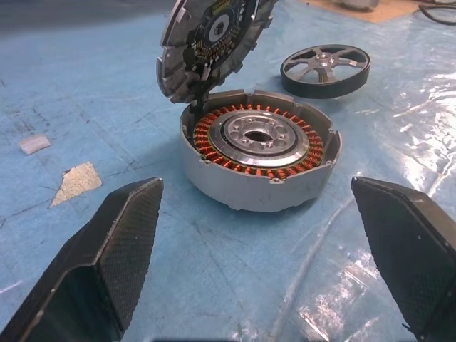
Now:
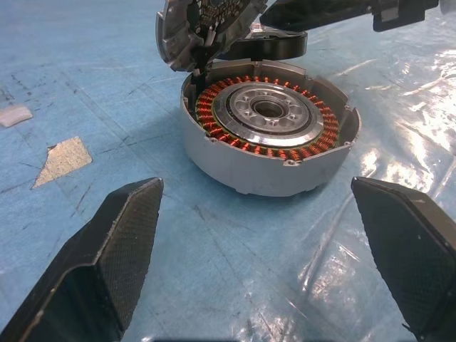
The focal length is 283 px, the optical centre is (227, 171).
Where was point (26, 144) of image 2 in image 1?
[44, 169]
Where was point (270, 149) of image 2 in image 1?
[259, 169]
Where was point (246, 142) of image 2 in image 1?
[238, 164]
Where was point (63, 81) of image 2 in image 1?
[77, 112]
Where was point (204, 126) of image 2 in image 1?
[201, 150]
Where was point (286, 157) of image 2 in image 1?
[273, 176]
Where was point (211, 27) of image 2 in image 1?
[206, 64]
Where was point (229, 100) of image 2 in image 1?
[224, 126]
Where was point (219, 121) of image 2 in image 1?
[214, 145]
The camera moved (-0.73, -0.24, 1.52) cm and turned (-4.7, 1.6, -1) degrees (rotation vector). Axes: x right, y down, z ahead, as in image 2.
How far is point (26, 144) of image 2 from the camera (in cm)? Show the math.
Same point in image 1: (44, 169)
Lens distortion: small
Without the rotation = (44, 169) rotated by (4.7, -1.6, 1) degrees = (32, 142)
Shift in x = 32 - 26 = 6 px, too small to triangulate
Depth ≈ 15.0 cm
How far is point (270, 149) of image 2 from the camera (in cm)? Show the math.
Same point in image 1: (259, 169)
Lens distortion: small
Without the rotation = (259, 169) rotated by (4.7, -1.6, 1) degrees = (251, 146)
Shift in x = 251 - 270 = -19 px
Pixels from centre = 251 - 227 = 24 px
Depth = (focal length * move right - pixels from centre * move ahead) / shift = (283 * (-0.73) - 24 * 1.52) / (-19) = (-206.59 - 36.48) / (-19) = -243.07 / (-19) = 12.8 cm
